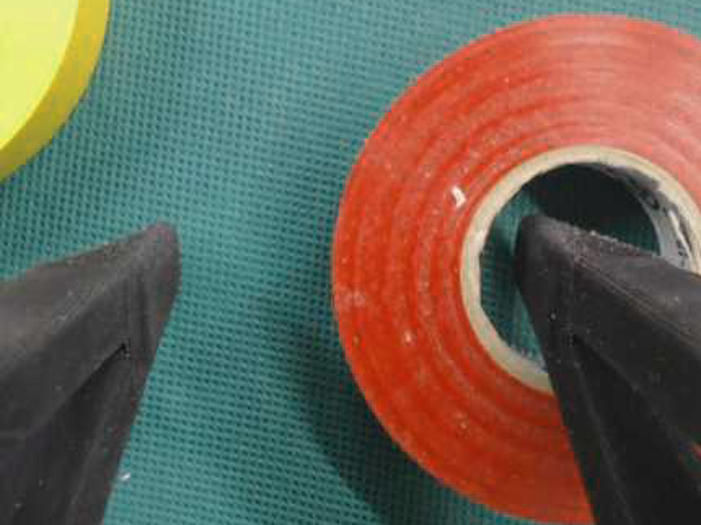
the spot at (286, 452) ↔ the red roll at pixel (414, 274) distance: 4.4 centimeters
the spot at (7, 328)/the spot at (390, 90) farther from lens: the spot at (390, 90)
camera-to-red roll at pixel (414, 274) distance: 14.6 centimeters
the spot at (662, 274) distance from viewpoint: 13.1 centimeters
